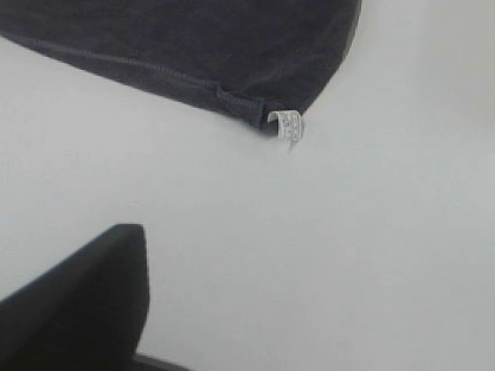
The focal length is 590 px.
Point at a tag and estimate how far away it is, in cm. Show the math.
Position in the image: (289, 126)
Opposite edges: (271, 111), (301, 135)
Size in the image = sqrt((301 - 271)^2 + (135 - 111)^2) = 38 px
Physical size ≈ 2.8 cm
Distance = focal length * physical size / size in the image = 590 * 2.8 / 38 = 43.5 cm
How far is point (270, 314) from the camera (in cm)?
35.4
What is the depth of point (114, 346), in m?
0.10
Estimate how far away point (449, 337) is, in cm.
34.8
